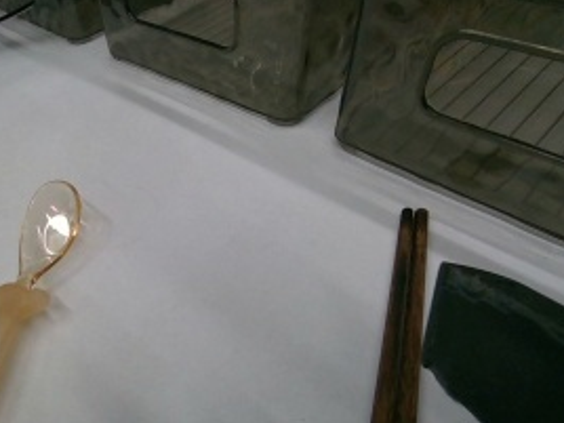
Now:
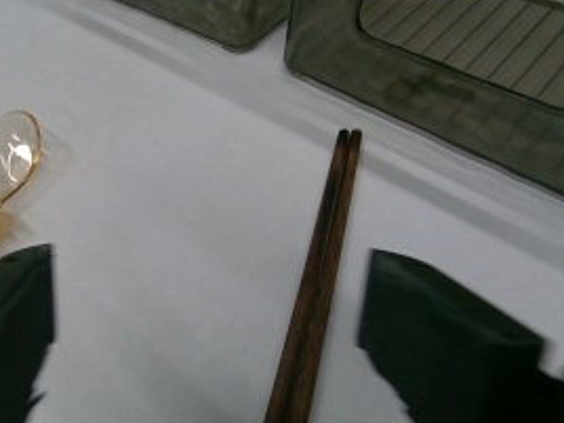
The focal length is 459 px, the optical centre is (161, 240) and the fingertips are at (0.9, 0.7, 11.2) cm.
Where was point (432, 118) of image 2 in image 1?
[506, 198]
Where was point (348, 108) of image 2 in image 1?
[408, 185]
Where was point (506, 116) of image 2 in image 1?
out of view
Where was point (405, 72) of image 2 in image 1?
[471, 147]
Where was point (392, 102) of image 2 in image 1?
[457, 179]
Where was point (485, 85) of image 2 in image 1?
[562, 160]
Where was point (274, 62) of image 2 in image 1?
[324, 135]
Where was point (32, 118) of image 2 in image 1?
[72, 188]
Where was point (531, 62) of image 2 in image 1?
out of view
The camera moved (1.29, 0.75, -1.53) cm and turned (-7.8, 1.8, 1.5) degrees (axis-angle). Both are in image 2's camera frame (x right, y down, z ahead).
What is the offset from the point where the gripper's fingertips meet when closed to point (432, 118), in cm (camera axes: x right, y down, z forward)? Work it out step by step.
Match in image 1: (506, 198)
Lens distortion: small
Corrected for the turn = (506, 198) rotated by (7.8, -1.8, -1.5) degrees = (490, 127)
Disparity in x = 490 - 432 = 58 px
Pixels from centre = 490 - 161 = 329 px
Depth = (focal length * move right - pixels from centre * move ahead) / disparity = (459 * 1.29 - 329 * (-1.53)) / 58 = (592.11 - (-503.37)) / 58 = 1095.48 / 58 = 18.9 cm
Right of the camera = (x - centre x) * depth / focal length = (432 - 161) * 18.9 / 459 = 11.2 cm
Down from the camera = (y - centre y) * depth / focal length = (118 - 240) * 18.9 / 459 = -5.0 cm
From the fingertips = (right, down, depth) - fingertips = (11.2, -5.0, 18.9) - (0.9, 0.7, 11.2) = (10.3, -5.7, 7.7) cm
If I closed now, would that point be between the fingertips? no
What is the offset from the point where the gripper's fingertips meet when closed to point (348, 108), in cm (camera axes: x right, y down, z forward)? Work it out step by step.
Match in image 1: (408, 185)
Lens distortion: small
Corrected for the turn = (408, 185) rotated by (7.8, -1.8, -1.5) degrees = (394, 115)
Disparity in x = 394 - 348 = 46 px
Pixels from centre = 394 - 161 = 233 px
Depth = (focal length * move right - pixels from centre * move ahead) / disparity = (459 * 1.29 - 233 * (-1.53)) / 46 = (592.11 - (-356.49)) / 46 = 948.6 / 46 = 20.6 cm
Right of the camera = (x - centre x) * depth / focal length = (348 - 161) * 20.6 / 459 = 8.4 cm
Down from the camera = (y - centre y) * depth / focal length = (108 - 240) * 20.6 / 459 = -5.9 cm
From the fingertips = (right, down, depth) - fingertips = (8.4, -5.9, 20.6) - (0.9, 0.7, 11.2) = (7.5, -6.6, 9.4) cm
If I closed now, would that point be between the fingertips? no
